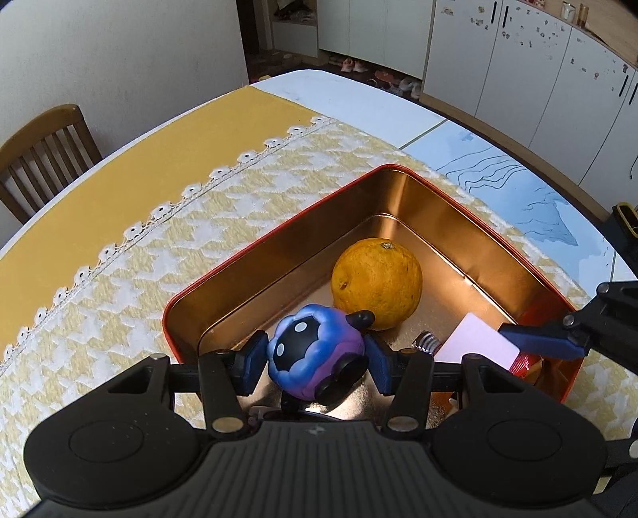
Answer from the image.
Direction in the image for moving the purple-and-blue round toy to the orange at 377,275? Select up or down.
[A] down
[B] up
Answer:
B
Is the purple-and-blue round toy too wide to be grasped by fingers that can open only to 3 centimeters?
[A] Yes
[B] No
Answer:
A
